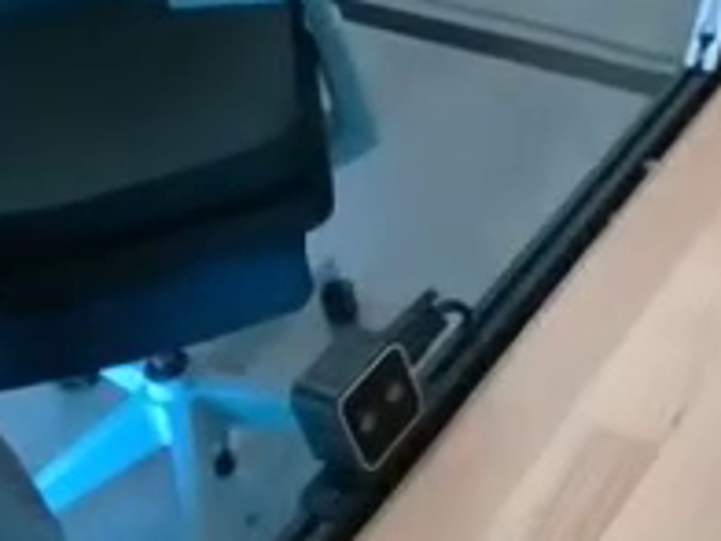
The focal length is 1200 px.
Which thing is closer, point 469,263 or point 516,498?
point 516,498

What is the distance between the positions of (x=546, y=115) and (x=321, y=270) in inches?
20.20

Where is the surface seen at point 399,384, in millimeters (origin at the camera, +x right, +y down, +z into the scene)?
(18, 49, 515)

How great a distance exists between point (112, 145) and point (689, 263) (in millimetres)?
659

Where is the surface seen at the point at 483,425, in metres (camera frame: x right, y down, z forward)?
(0.056, 0.070, 0.536)

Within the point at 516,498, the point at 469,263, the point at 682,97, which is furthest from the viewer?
the point at 469,263

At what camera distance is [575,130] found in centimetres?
209.1

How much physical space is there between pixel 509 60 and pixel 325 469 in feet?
6.175

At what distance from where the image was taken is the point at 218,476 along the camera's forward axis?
153.0 cm

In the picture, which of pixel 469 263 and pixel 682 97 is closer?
pixel 682 97

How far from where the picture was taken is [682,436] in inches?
19.69

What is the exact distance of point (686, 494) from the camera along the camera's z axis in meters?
0.476

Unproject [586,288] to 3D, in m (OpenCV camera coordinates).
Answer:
(0.112, 0.008, 0.585)

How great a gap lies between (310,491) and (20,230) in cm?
63.0

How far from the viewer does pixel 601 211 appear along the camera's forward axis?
62.8 centimetres

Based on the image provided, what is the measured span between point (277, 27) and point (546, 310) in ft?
2.245

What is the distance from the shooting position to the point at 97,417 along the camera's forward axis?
65.13 inches

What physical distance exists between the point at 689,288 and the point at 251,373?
1096 mm

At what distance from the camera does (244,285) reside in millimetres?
1159

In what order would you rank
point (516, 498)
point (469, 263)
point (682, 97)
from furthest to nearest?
point (469, 263) > point (682, 97) > point (516, 498)

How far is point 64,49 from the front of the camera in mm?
1260

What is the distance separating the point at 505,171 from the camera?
6.739ft
